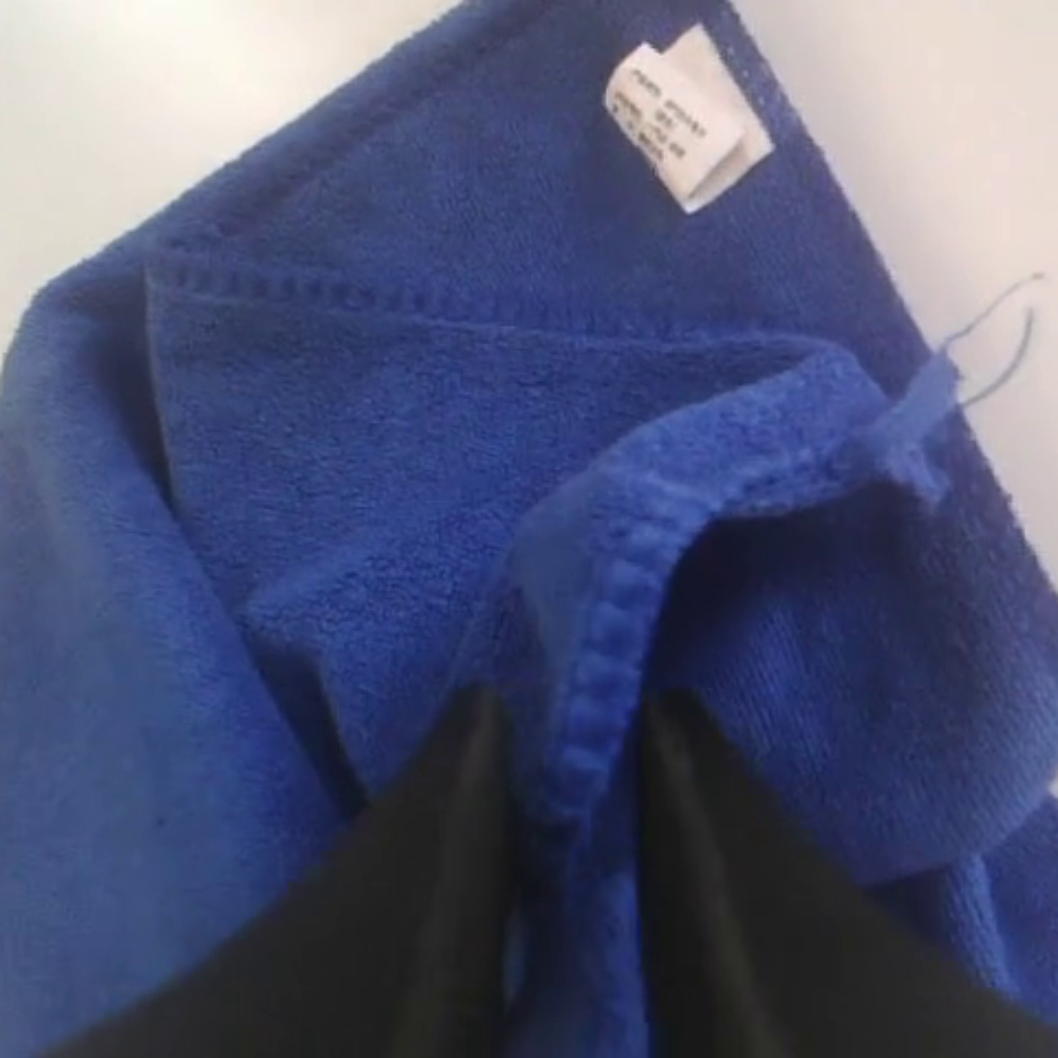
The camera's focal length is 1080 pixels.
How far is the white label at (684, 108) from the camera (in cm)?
19.2
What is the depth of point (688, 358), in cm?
17.5
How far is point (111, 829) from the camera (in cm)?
19.1
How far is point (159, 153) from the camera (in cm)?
23.5
